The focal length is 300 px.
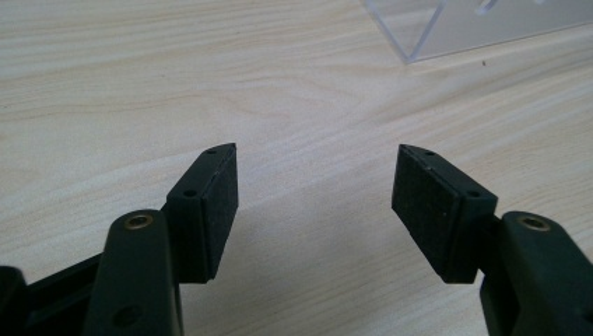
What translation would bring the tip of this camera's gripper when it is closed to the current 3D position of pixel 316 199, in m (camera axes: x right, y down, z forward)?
(-0.001, 0.012, 0.025)

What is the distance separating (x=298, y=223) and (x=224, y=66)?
95 mm

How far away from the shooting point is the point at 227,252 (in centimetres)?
12.2

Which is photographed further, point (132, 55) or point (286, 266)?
point (132, 55)

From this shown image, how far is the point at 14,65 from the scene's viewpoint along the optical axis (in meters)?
0.150

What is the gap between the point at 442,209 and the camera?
0.263ft

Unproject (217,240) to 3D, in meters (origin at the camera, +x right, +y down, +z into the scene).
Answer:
(-0.021, 0.019, 0.080)

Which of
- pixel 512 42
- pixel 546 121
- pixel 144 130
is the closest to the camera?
pixel 144 130

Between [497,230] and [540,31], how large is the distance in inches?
7.99

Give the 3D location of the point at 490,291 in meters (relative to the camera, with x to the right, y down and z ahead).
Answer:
(0.046, 0.029, 0.071)

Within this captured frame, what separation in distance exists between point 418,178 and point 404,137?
0.071 meters

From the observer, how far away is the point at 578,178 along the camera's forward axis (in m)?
0.159

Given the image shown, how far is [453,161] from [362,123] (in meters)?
0.050

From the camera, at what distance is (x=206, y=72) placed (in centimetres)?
16.2

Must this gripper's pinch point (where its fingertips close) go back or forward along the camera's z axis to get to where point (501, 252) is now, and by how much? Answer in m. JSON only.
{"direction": "back", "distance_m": 0.043}

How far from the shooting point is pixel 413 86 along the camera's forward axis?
175 millimetres

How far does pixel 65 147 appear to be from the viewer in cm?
13.4

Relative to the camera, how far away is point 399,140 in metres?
0.156

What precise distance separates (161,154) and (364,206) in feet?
0.312

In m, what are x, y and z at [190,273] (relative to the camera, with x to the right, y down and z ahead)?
(-0.026, 0.026, 0.074)

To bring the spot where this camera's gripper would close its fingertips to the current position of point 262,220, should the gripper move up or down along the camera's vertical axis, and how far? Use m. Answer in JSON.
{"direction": "down", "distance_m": 0.020}

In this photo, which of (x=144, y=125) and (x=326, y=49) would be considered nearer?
(x=144, y=125)

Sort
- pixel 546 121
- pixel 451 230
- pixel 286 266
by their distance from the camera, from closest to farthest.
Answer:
pixel 451 230 < pixel 286 266 < pixel 546 121

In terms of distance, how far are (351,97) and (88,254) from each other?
140 mm

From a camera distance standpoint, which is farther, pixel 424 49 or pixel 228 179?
pixel 424 49

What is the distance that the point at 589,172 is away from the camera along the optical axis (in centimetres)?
16.1

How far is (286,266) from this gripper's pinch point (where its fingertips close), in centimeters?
4.2
